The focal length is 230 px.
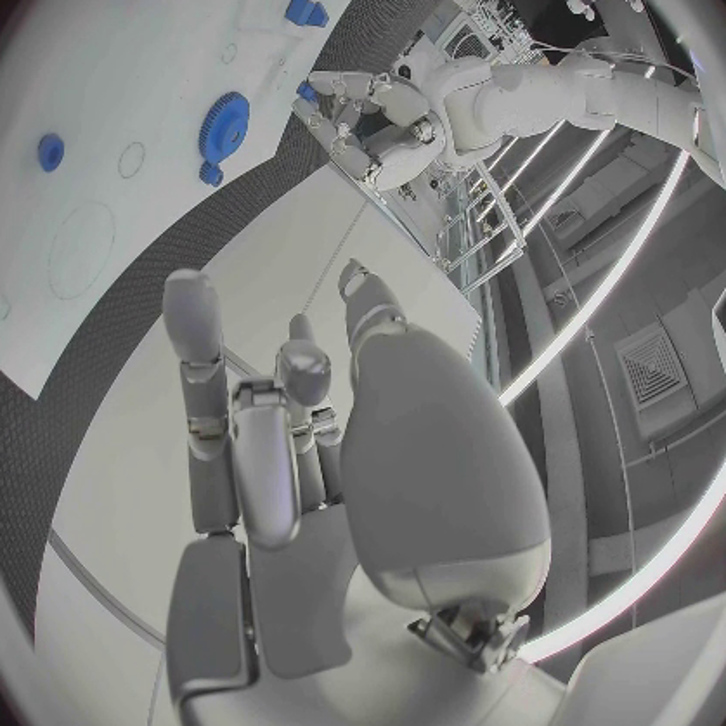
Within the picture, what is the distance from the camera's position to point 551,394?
1718 millimetres

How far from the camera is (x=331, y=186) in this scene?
3.298 ft

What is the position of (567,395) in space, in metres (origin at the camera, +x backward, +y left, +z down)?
(-1.561, -1.782, 0.231)

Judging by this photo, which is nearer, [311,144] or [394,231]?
[311,144]

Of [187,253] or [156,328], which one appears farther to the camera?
[156,328]

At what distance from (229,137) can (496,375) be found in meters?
2.393

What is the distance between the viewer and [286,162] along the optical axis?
0.379 meters

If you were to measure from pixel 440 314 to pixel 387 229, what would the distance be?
1.546 ft

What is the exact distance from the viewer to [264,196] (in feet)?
1.317

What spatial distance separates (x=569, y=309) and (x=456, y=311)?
1.720 m

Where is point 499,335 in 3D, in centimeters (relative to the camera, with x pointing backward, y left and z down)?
(-225.8, -147.7, -23.9)

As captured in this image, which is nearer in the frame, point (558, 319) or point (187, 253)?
point (187, 253)

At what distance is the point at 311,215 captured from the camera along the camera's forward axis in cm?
98.1

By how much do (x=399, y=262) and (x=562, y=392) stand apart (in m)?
1.765

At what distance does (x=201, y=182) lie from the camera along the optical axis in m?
0.194

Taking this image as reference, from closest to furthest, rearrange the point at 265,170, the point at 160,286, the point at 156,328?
the point at 160,286, the point at 265,170, the point at 156,328

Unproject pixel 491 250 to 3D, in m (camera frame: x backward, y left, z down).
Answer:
(-2.649, -1.677, -1.185)

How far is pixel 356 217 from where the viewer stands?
1.058 meters

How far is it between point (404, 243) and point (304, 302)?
22.74 inches

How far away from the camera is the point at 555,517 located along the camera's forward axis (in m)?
1.340

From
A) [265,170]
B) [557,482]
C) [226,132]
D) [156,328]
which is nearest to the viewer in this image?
[226,132]

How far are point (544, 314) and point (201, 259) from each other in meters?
2.695

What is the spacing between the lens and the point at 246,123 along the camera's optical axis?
0.171 meters
